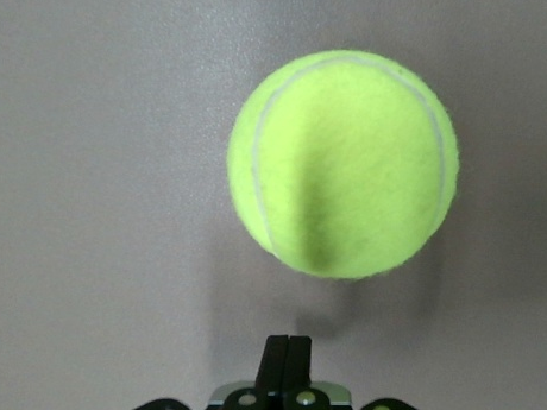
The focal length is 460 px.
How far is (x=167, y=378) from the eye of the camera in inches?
6.92

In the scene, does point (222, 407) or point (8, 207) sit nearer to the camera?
point (222, 407)

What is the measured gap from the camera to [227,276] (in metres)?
0.16

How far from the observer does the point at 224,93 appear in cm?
15.0

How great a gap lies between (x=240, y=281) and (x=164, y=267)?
2.7 centimetres

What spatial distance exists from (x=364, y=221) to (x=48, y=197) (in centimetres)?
11.4

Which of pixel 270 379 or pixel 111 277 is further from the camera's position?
pixel 111 277

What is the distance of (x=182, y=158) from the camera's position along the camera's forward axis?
0.16m

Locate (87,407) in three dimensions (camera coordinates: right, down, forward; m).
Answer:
(-0.070, 0.076, 0.184)

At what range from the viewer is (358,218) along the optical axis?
0.354ft

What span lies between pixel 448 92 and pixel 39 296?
0.530ft

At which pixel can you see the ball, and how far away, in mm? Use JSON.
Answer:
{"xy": [343, 165], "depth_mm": 104}

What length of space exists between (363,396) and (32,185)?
0.14 m

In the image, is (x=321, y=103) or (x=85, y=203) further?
(x=85, y=203)

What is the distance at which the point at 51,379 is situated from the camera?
0.600ft

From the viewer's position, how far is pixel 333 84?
0.10 meters

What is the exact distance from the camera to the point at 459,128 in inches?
5.98

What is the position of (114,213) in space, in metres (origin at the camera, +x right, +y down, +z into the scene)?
(-0.054, 0.003, 0.163)
